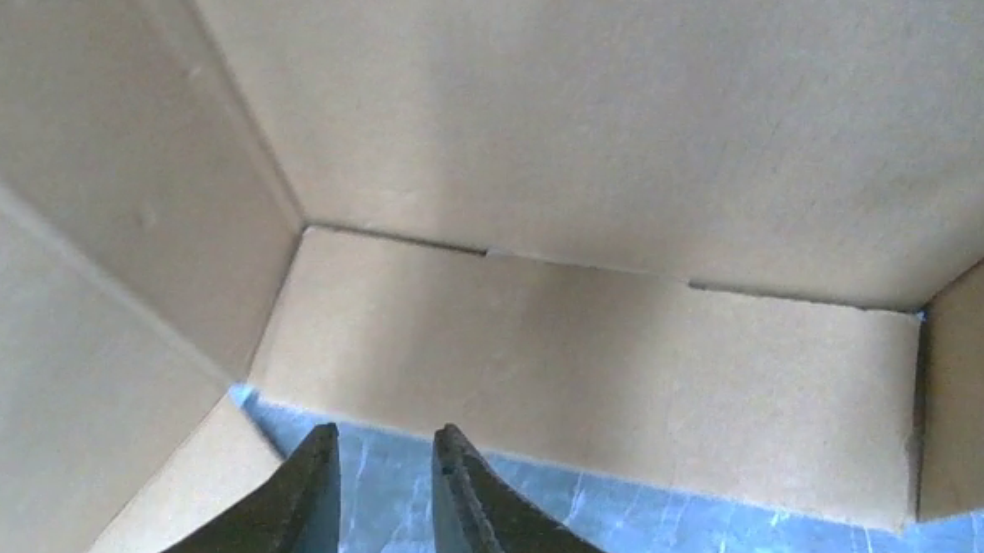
If the box at column 157, row 132 were picked up and set down at the cardboard at column 649, row 380, it would have traveled across the image to the right.
Toward the cardboard at column 649, row 380, the box at column 157, row 132 must move in the image in this vertical direction: down.
